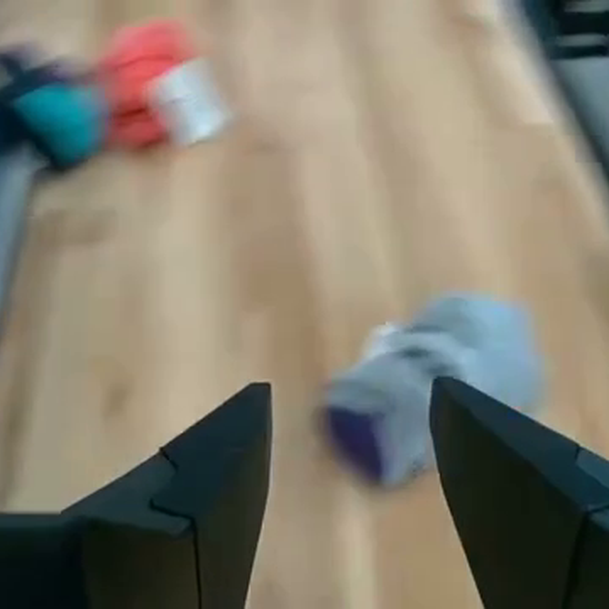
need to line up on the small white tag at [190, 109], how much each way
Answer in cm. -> 9.7 centimetres left, 5.7 centimetres up
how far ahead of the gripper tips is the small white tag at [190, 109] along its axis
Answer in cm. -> 32.5 centimetres
